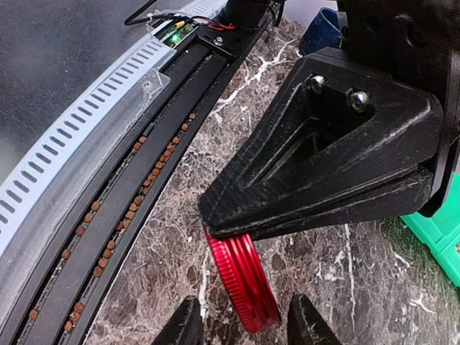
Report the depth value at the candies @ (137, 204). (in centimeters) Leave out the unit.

24.1

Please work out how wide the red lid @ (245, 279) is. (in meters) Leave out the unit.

0.013

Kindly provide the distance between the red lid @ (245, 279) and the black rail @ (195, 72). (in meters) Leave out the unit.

0.318

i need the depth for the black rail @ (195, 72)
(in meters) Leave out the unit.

0.354

